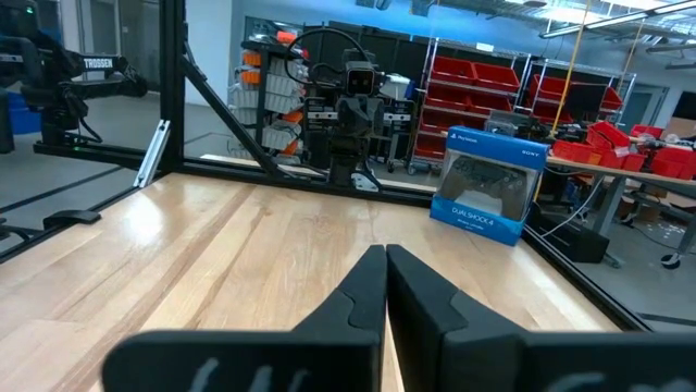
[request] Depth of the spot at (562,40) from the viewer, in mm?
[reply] 4398 mm
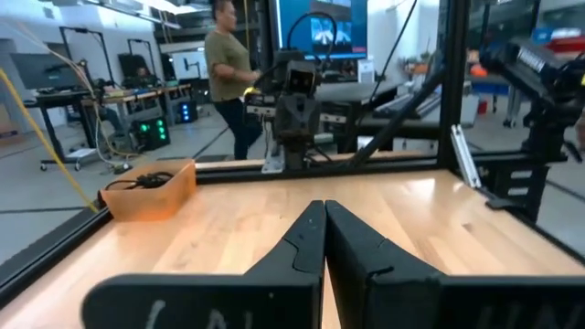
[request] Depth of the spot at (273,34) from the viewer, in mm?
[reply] 976 mm
